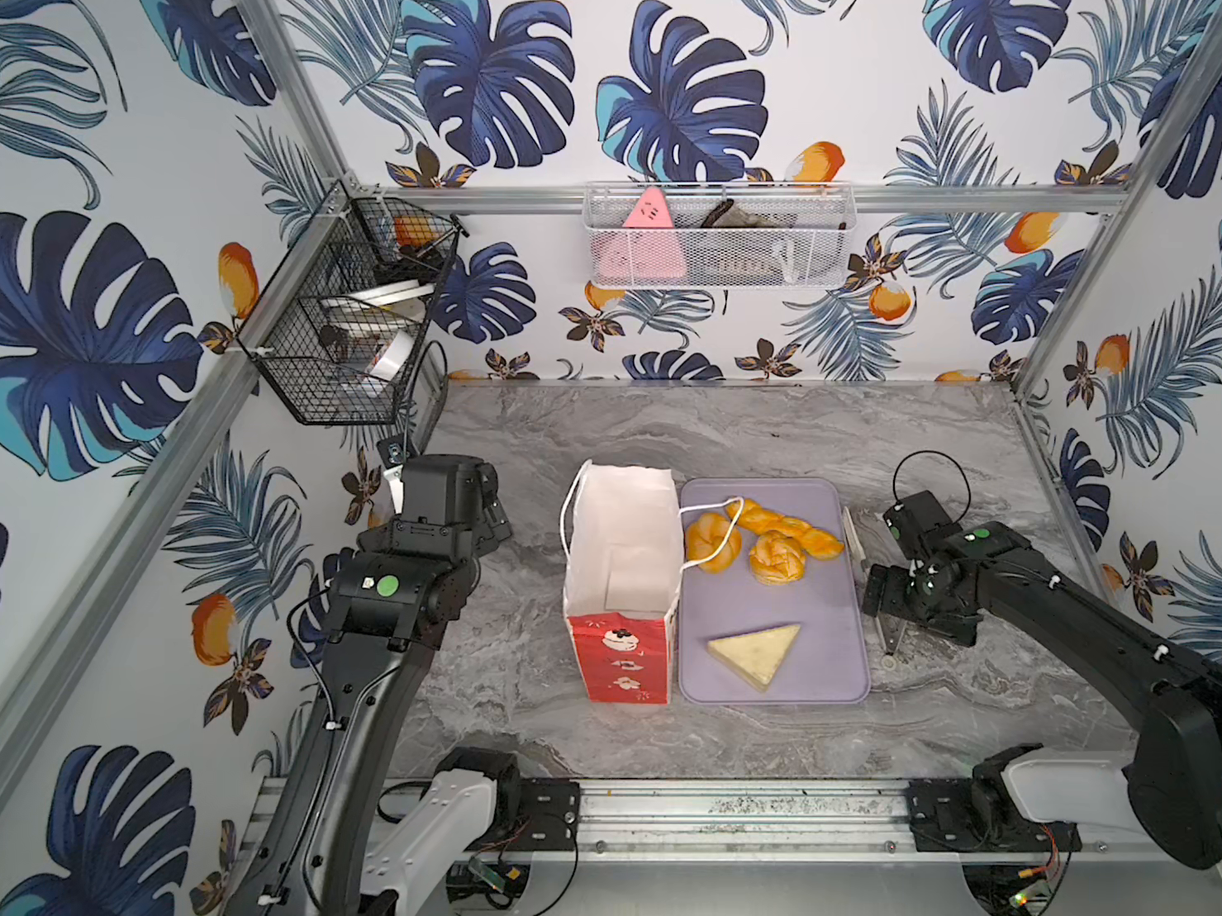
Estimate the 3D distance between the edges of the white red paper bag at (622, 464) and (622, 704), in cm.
32.6
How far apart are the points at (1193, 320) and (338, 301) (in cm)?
114.1
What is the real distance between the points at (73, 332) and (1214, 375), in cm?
124.8
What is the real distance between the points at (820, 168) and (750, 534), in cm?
57.7
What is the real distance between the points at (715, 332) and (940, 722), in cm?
74.1
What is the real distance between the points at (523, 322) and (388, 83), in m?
0.425
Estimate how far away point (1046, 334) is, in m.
1.147
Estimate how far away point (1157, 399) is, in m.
0.911
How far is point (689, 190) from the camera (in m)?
0.957
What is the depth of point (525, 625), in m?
0.920
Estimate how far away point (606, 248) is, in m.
0.941
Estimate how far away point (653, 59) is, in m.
0.818
